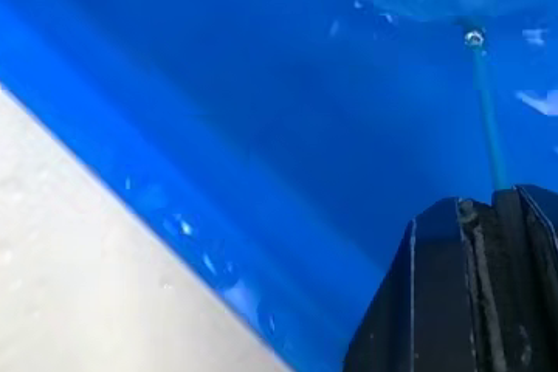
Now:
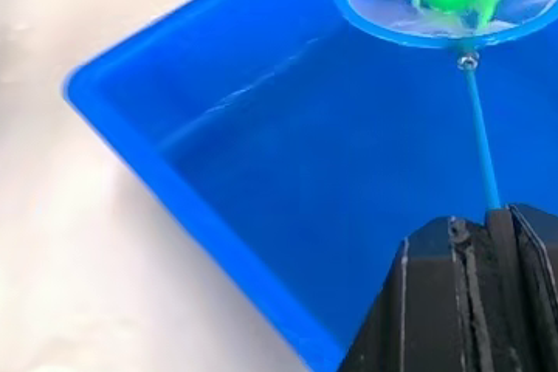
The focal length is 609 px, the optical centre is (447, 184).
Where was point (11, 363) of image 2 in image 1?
out of view
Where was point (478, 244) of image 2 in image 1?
on the gripper
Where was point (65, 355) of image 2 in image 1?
out of view
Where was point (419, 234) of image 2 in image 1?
on the gripper
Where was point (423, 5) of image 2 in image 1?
out of view
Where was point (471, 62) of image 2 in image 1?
moved
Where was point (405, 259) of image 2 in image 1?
on the gripper
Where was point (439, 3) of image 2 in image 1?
out of view
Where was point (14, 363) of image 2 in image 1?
out of view
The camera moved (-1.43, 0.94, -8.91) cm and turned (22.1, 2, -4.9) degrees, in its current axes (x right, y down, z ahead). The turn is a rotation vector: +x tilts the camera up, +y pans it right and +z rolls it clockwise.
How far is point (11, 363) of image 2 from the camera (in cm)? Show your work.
Match in image 1: out of view, so can't triangulate
Depth ≈ 24.5 cm
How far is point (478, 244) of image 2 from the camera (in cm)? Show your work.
Match in image 1: it moves with the camera, so can't triangulate
Depth ≈ 7.8 cm
